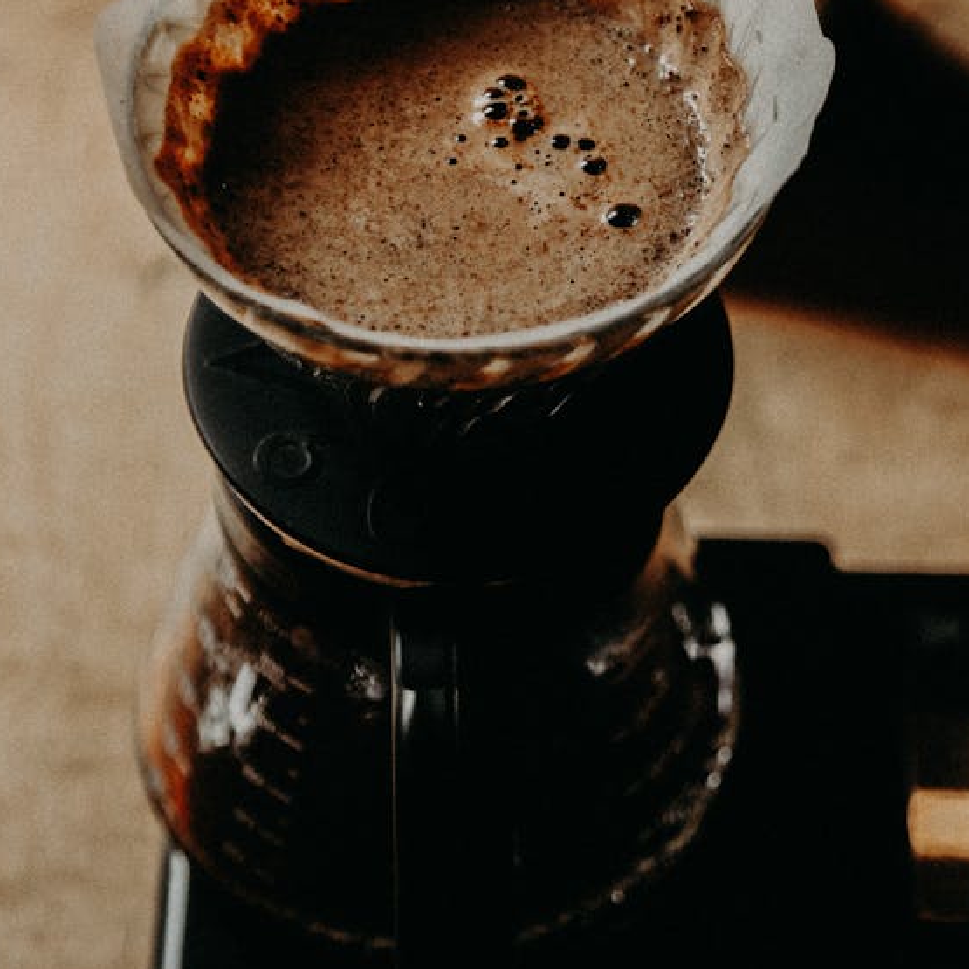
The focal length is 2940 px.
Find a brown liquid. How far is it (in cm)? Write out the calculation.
Position in the image: (456, 123)
Endpoints: (163, 151), (739, 100)
Apparent size = sqrt((739 - 163)**2 + (151 - 100)**2) = 578 px
True size ~ 10.2 cm
Distance from the camera = focal length * true size / apparent size = 2940 * 10.2 / 578 = 51.9 cm
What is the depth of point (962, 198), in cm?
73.0
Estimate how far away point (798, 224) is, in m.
0.724
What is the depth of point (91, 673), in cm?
65.0
